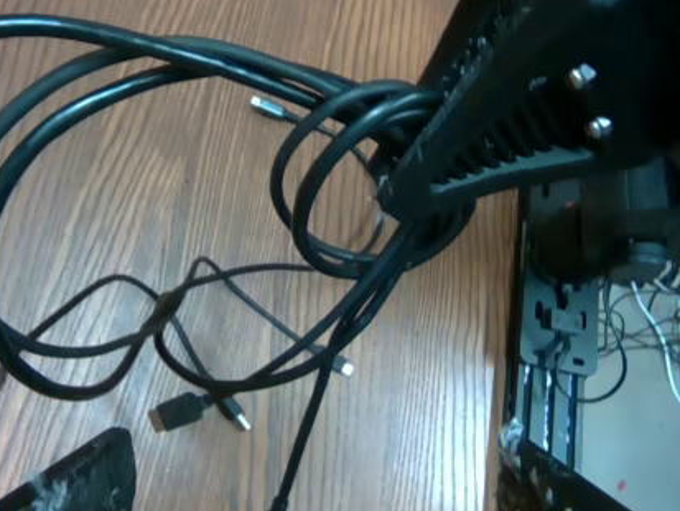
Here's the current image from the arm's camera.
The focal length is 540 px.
In this picture, how far from the camera is the spot at pixel (451, 167)?
(A) 16cm
(B) 8cm
(A) 16cm

Is it the spot at pixel (442, 99) or the spot at pixel (117, 419) that's farther from the camera?
(A) the spot at pixel (442, 99)
(B) the spot at pixel (117, 419)
(B) the spot at pixel (117, 419)

Distance of the spot at pixel (50, 259) from the lens?
(A) 65cm
(B) 39cm
(B) 39cm

Work out whether the spot at pixel (173, 9) or the spot at pixel (188, 335) is the more distant one.
(A) the spot at pixel (188, 335)
(B) the spot at pixel (173, 9)
(B) the spot at pixel (173, 9)

Please report the distance between the lens and the spot at pixel (568, 424).
(A) 28cm
(B) 43cm
(B) 43cm

Distance, the spot at pixel (451, 167) to the spot at pixel (117, 419)?
(A) 32cm
(B) 69cm
(A) 32cm

